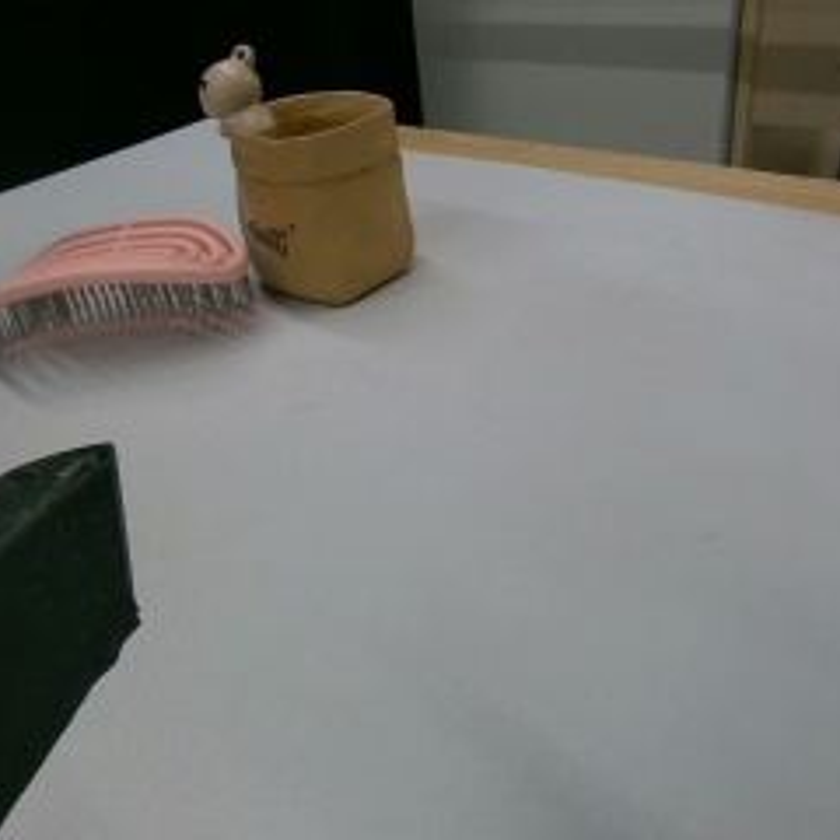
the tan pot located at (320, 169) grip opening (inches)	3
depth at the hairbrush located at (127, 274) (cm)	32
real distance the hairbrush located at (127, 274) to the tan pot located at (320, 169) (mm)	91
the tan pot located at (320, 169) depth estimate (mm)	310
